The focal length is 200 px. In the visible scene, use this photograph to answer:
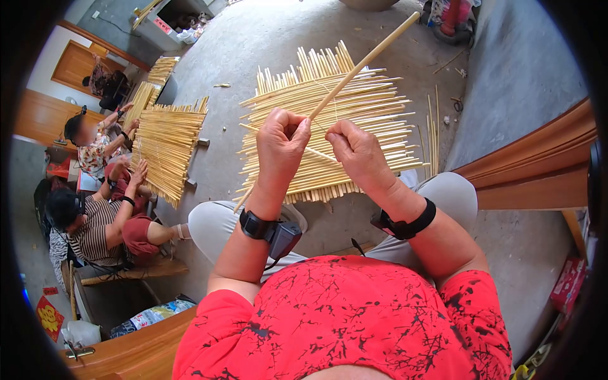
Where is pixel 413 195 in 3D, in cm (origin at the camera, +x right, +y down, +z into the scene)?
(14.8, 1.1, 23.8)

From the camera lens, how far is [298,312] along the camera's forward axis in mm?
192

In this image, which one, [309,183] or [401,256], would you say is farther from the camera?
[309,183]

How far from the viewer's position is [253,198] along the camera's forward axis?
0.28m

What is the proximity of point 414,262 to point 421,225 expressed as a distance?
0.12 metres

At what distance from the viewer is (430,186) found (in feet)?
1.04

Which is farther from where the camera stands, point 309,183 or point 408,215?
point 309,183

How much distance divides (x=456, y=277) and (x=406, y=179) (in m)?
0.52

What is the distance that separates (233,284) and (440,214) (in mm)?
337

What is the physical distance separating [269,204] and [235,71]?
1.15 metres

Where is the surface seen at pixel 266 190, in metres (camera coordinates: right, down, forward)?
(-0.053, 0.004, 0.263)

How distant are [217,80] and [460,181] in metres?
1.37

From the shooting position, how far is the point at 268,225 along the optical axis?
283 millimetres

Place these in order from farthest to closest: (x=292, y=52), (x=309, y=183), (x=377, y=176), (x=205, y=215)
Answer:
1. (x=292, y=52)
2. (x=309, y=183)
3. (x=205, y=215)
4. (x=377, y=176)

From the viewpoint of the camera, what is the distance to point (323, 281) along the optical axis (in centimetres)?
23.3

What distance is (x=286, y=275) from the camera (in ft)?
0.84

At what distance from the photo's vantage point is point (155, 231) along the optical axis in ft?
2.24

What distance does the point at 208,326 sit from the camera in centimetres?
16.4

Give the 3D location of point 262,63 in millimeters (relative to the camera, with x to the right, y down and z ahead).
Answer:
(-259, -744, 979)

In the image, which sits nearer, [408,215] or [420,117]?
[408,215]

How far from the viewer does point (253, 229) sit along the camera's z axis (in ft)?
0.91

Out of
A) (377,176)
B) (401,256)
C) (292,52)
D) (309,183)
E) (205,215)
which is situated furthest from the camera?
(292,52)

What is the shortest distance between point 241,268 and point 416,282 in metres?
0.27
